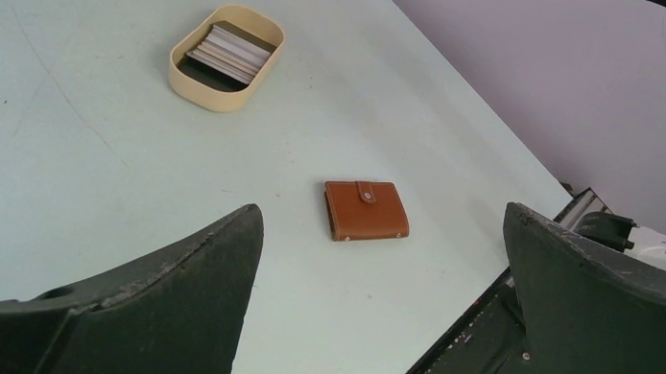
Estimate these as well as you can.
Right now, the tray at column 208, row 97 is 426 millimeters from the gripper tips.
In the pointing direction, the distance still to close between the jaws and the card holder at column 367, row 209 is 206 millimeters.
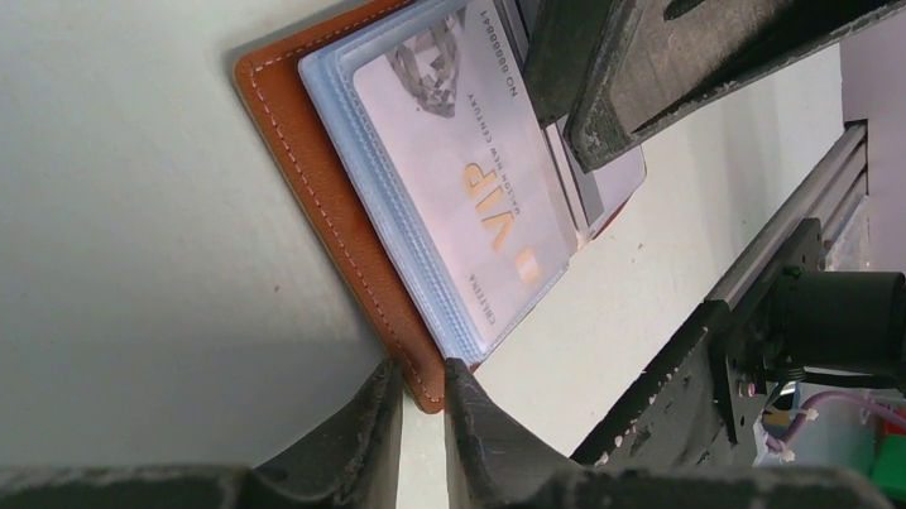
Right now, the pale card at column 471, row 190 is 52 millimeters from the gripper tips.
